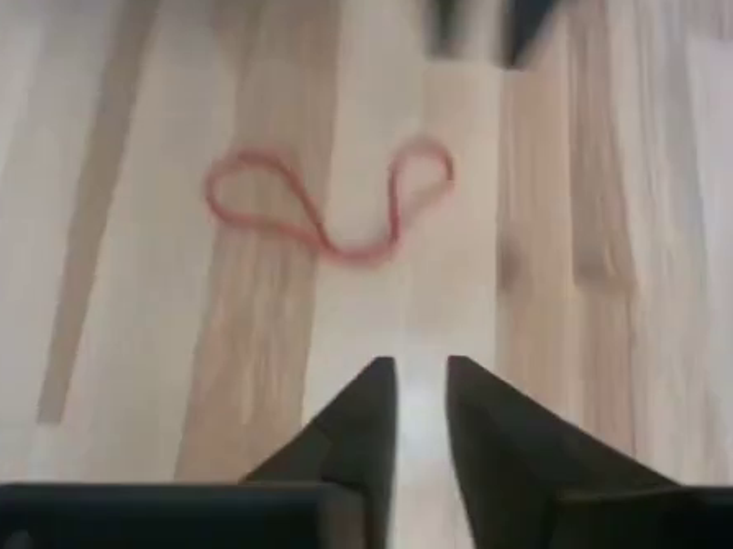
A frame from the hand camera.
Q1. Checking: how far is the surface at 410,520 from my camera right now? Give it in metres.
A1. Roughly 0.219 metres from the viewpoint.

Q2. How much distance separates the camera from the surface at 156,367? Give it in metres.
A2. Around 0.211 metres.

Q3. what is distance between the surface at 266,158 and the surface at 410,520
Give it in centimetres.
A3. ~17.1 centimetres

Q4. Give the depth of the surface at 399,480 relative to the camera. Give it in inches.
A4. About 8.8 inches.

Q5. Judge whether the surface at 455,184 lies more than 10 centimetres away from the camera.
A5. Yes

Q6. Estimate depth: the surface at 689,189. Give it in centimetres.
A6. About 30.7 centimetres.

